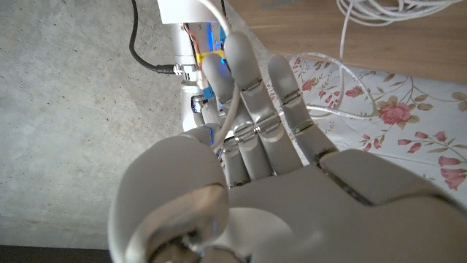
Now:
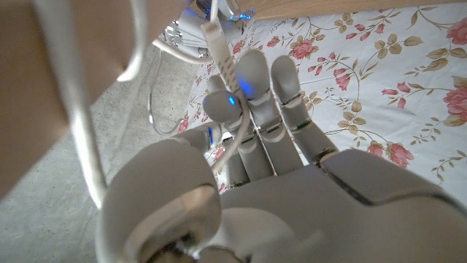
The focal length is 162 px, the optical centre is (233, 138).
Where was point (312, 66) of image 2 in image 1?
[406, 140]
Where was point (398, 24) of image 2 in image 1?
out of view
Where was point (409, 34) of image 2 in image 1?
out of view
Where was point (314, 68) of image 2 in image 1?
[409, 143]
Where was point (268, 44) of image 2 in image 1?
[348, 93]
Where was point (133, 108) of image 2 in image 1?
hidden
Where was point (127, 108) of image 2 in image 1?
hidden
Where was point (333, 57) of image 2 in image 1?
[441, 138]
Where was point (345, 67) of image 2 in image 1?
[461, 159]
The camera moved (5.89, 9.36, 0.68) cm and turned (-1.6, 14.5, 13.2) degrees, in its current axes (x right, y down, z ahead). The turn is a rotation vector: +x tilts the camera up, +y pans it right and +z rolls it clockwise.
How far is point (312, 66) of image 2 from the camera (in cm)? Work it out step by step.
In image 1: (406, 140)
Lens distortion: small, but non-square pixels can throw off triangulation
Depth ≈ 43.6 cm
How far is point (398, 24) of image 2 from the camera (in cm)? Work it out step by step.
In image 1: out of view, so can't triangulate
Depth ≈ 33.5 cm
